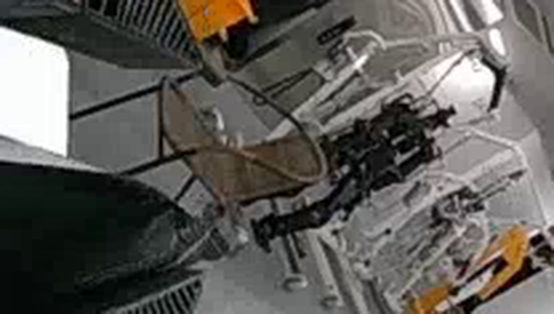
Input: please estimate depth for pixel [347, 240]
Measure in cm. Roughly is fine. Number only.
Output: 532
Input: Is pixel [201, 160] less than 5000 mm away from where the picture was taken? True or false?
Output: True.
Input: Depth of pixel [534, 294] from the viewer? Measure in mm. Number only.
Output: 7880
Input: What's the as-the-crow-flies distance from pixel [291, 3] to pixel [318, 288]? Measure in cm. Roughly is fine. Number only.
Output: 260
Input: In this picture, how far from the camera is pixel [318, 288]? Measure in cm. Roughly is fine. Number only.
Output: 402
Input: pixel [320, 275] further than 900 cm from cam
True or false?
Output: False.
